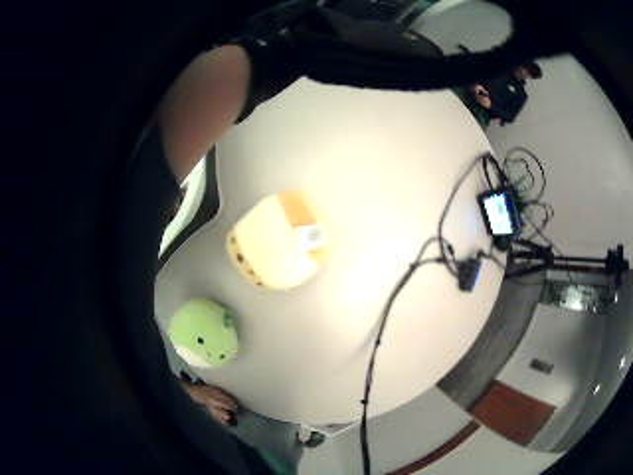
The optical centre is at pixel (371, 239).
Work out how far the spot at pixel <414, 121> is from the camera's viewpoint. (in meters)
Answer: 0.361 m.
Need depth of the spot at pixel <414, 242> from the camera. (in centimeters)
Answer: 34.9 cm.
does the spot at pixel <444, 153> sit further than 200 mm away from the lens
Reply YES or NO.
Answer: YES.
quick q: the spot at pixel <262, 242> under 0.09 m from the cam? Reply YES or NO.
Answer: NO.
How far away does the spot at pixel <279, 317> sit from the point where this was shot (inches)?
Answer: 8.9 in.
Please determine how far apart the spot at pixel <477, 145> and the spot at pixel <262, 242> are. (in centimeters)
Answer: 78.3 cm.
